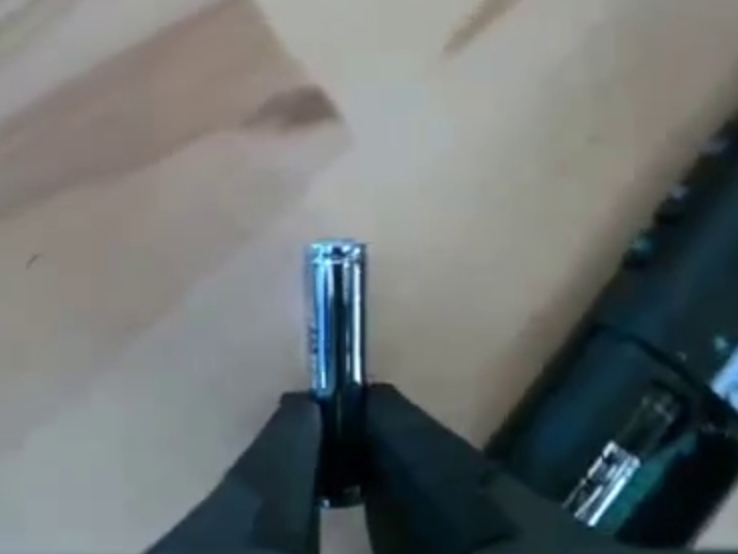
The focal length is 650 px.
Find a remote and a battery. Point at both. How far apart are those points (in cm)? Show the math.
Remote: at (733, 385), depth: about 9.3 cm
Battery: at (337, 327), depth: about 9.5 cm
Gap across the image: about 5.7 cm
Depth gap = 9.5 - 9.3 = 0.2 cm
Straight-line distance = sqrt(gap across the image^2 + depth gap^2) = sqrt(5.7^2 + 0.2^2) = 5.7 cm
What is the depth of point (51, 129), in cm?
9.0
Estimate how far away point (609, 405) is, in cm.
9.5
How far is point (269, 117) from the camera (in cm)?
9.5
